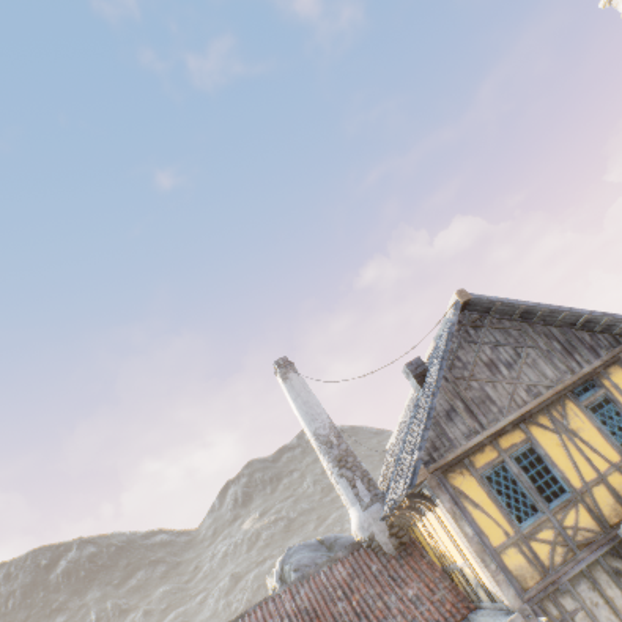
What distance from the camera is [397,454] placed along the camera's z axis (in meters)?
15.2

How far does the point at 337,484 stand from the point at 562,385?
7369mm

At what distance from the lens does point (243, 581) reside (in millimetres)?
73798

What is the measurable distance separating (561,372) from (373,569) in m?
7.42

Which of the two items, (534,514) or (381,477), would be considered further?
(381,477)

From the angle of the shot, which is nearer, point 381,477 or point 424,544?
point 424,544

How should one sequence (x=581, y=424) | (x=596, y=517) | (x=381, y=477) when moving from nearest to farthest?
1. (x=596, y=517)
2. (x=581, y=424)
3. (x=381, y=477)

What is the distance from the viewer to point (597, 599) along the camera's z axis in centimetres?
933

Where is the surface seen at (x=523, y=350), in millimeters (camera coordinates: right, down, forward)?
(5014, 980, 11721)

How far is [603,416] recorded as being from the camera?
11.2m

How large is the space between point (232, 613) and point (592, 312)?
70.5 meters

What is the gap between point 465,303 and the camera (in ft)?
38.8

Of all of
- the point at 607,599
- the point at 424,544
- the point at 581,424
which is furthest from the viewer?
the point at 424,544

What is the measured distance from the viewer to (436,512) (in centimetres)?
1094

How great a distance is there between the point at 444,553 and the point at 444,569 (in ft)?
3.45

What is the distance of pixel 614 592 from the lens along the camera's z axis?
9376 mm

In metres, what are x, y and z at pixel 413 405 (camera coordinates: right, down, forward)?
(3.10, 2.91, 14.93)

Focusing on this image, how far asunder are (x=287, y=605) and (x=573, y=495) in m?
8.16

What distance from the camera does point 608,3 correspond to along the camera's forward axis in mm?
15935

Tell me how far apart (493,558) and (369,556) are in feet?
17.2

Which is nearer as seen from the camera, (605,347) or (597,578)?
(597,578)

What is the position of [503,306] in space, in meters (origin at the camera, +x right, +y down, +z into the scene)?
(4.54, -0.05, 11.82)

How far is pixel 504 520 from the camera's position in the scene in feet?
33.0
